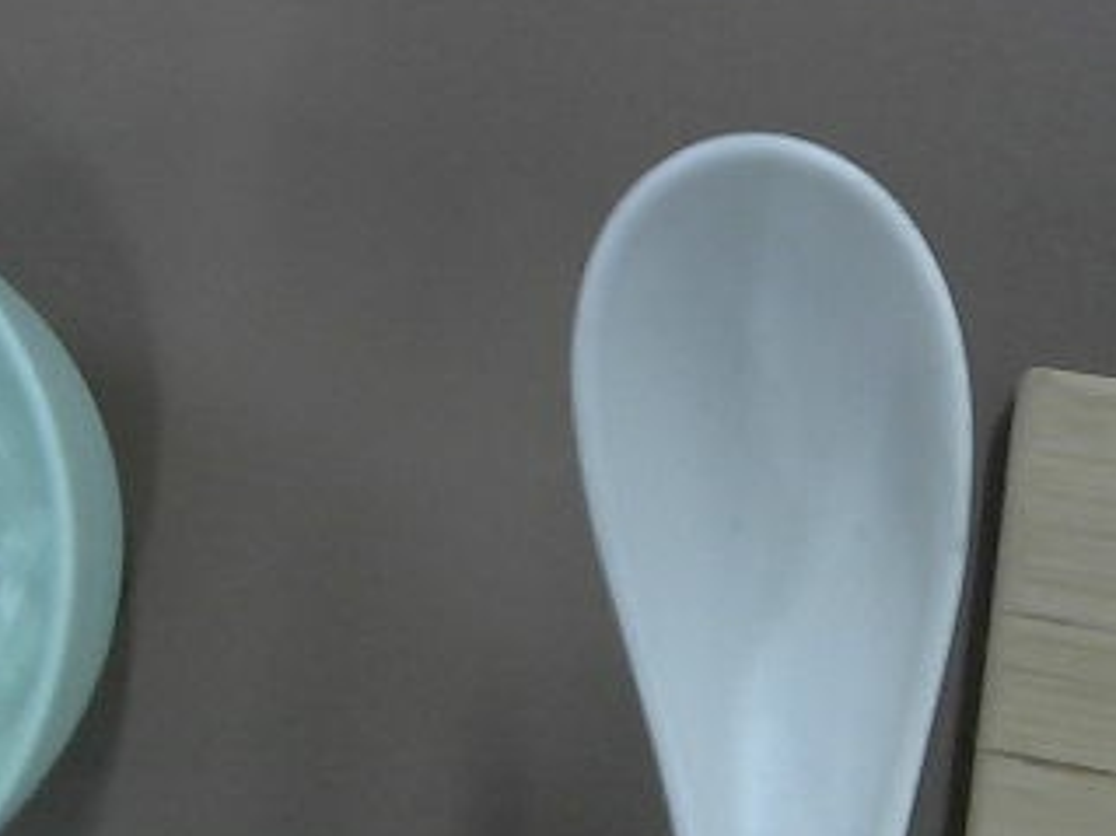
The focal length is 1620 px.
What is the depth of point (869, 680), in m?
0.159
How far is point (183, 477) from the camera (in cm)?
31.6
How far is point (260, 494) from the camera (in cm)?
31.3
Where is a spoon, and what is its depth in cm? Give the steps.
Position in the image: (767, 358)
Edge pixels: (617, 603), (956, 603)
Size in the image = 956 - 617 = 339 px
True size ≈ 3.4 cm
Depth = focal length × true size / size in the image = 1620 × 3.4 / 339 = 16.2 cm
